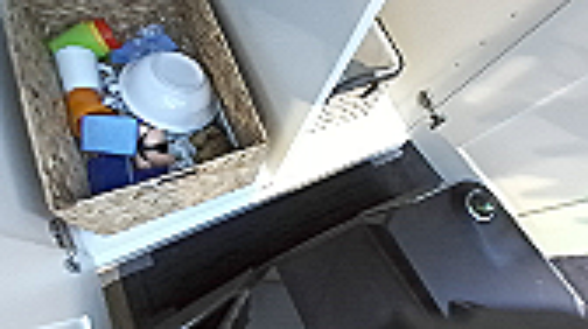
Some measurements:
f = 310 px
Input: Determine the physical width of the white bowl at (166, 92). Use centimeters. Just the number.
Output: 15.0
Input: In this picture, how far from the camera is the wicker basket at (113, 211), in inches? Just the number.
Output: 18.6
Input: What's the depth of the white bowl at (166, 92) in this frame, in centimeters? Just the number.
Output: 58.7
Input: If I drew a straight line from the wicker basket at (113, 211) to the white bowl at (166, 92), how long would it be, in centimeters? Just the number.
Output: 24.1
